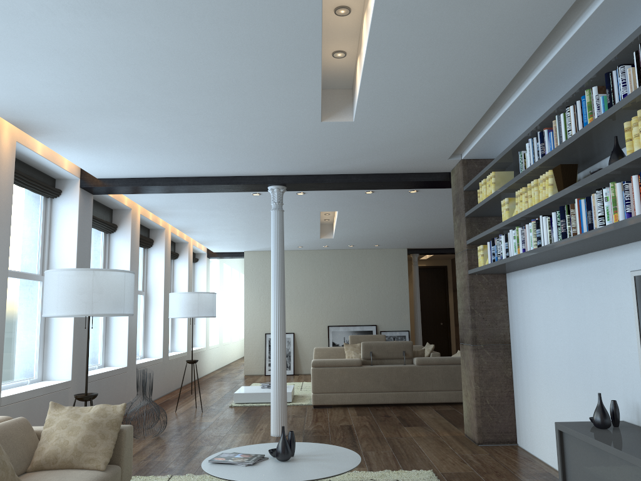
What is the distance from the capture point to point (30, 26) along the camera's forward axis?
3.19m

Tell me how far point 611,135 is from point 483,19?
40.9 inches

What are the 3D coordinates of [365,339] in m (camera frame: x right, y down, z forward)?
(0.97, 2.13, 11.92)

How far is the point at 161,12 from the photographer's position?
3075 millimetres

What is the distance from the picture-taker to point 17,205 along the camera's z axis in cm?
586

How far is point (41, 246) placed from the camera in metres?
6.35

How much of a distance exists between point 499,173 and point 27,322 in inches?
200

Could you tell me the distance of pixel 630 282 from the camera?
353 cm

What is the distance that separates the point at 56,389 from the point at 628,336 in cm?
539

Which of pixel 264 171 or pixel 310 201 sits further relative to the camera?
pixel 310 201

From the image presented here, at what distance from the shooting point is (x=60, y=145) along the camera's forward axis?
533cm

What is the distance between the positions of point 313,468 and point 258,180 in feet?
12.7

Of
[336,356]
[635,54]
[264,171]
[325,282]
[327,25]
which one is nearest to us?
[635,54]

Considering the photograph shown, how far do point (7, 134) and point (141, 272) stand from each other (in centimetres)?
513

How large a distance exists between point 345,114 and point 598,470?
3227mm

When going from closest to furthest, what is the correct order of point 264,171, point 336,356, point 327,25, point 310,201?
point 327,25
point 264,171
point 310,201
point 336,356

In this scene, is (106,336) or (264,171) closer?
(264,171)

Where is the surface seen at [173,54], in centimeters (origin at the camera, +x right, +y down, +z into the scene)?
(-94, -119, 356)

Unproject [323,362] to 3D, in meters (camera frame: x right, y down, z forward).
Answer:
(0.05, 1.82, 8.26)

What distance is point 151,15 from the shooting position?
10.2 ft

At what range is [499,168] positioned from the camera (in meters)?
5.10

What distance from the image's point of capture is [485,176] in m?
5.42

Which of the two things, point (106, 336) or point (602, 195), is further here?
point (106, 336)
